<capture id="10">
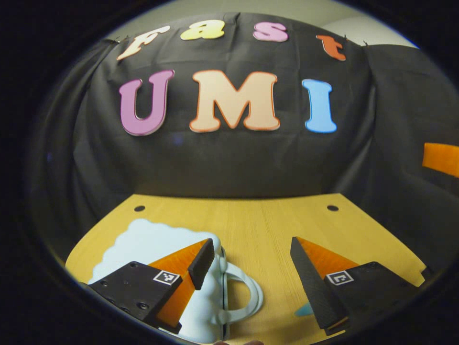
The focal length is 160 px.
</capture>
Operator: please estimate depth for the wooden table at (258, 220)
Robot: 0.49 m
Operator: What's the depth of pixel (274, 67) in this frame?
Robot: 0.46 m
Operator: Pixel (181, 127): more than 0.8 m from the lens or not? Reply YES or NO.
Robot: NO
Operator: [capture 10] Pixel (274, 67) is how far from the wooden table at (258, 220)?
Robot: 0.68 m
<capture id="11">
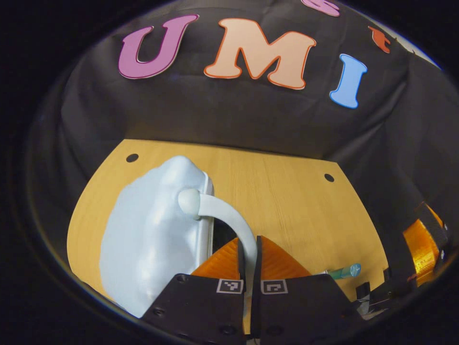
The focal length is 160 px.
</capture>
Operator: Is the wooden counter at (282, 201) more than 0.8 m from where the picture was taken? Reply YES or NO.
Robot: NO
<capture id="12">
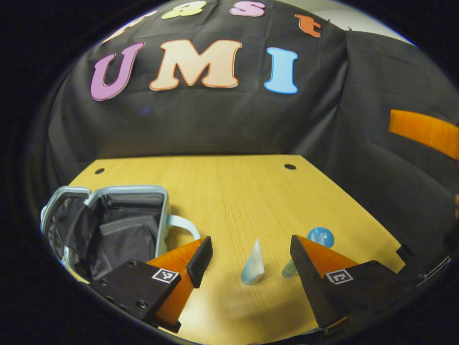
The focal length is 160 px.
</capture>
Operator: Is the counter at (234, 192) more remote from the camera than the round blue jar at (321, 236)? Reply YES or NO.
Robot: YES
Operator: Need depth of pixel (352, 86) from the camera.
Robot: 0.48 m
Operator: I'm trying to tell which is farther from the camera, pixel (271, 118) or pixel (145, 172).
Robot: pixel (271, 118)
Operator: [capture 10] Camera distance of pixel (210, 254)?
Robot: 0.13 m
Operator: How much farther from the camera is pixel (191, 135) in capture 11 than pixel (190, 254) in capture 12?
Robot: 0.49 m
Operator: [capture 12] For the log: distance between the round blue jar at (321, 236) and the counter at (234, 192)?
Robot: 0.31 m
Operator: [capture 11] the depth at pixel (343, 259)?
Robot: 0.29 m
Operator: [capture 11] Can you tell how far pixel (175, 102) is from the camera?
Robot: 0.47 m
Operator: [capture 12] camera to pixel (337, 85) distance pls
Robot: 0.53 m
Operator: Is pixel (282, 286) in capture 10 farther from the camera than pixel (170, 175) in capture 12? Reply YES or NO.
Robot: NO
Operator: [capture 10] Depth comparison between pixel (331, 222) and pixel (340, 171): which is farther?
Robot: pixel (340, 171)
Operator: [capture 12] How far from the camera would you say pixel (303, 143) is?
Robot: 0.70 m
